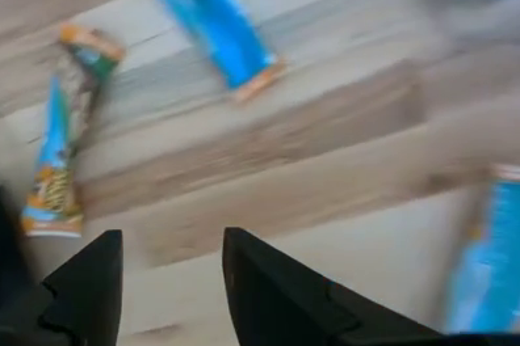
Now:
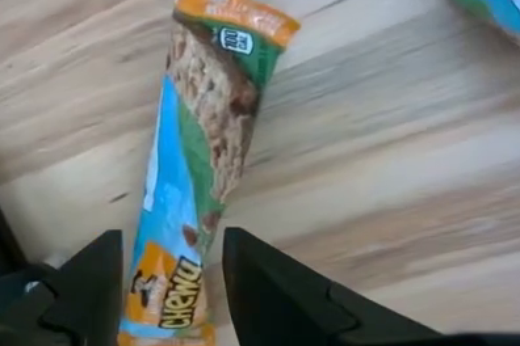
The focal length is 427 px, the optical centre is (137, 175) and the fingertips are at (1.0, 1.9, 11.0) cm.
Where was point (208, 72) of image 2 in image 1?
[73, 71]
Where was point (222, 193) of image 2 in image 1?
[77, 132]
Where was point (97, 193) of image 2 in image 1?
[21, 137]
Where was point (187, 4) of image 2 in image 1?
[65, 35]
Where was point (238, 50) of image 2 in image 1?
[91, 60]
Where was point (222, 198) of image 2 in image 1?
[78, 135]
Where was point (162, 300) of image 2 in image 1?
[45, 192]
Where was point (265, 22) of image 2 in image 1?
[107, 47]
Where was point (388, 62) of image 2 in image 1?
[169, 72]
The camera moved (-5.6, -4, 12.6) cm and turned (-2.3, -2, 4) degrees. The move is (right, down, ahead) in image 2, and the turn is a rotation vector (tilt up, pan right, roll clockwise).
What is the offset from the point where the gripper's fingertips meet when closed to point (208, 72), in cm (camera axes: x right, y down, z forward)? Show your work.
Same point in image 1: (73, 71)
Lens distortion: small
Without the rotation = (73, 71) rotated by (2.3, 2, -4) degrees = (80, 57)
Parallax in x = 80 - 208 = -128 px
Pixels from centre = 80 - 137 = -57 px
Depth = (focal length * move right - pixels from centre * move ahead) / parallax = (427 * (-5.6) - (-57) * 12.6) / (-128) = (-2391.2 - (-718.2)) / (-128) = -1673 / (-128) = 13.1 cm
Right of the camera = (x - centre x) * depth / focal length = (208 - 137) * 13.1 / 427 = 2.2 cm
Down from the camera = (y - centre y) * depth / focal length = (72 - 175) * 13.1 / 427 = -3.2 cm
Offset = (right, down, depth) - fingertips = (2.2, -3.2, 13.1) - (1.0, 1.9, 11.0) = (1.2, -5.1, 2.1) cm
Is that point where the fingertips would close? no
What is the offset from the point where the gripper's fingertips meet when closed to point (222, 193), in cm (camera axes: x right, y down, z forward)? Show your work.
Same point in image 1: (77, 132)
Lens distortion: small
Without the rotation = (77, 132) rotated by (2.3, 2, -4) degrees = (88, 119)
Parallax in x = 88 - 222 = -134 px
Pixels from centre = 88 - 137 = -49 px
Depth = (focal length * move right - pixels from centre * move ahead) / parallax = (427 * (-5.6) - (-49) * 12.6) / (-134) = (-2391.2 - (-617.4)) / (-134) = -1773.8 / (-134) = 13.2 cm
Right of the camera = (x - centre x) * depth / focal length = (222 - 137) * 13.2 / 427 = 2.6 cm
Down from the camera = (y - centre y) * depth / focal length = (193 - 175) * 13.2 / 427 = 0.6 cm
Offset = (right, down, depth) - fingertips = (2.6, 0.6, 13.2) - (1.0, 1.9, 11.0) = (1.6, -1.3, 2.2) cm
Is that point where the fingertips would close? no
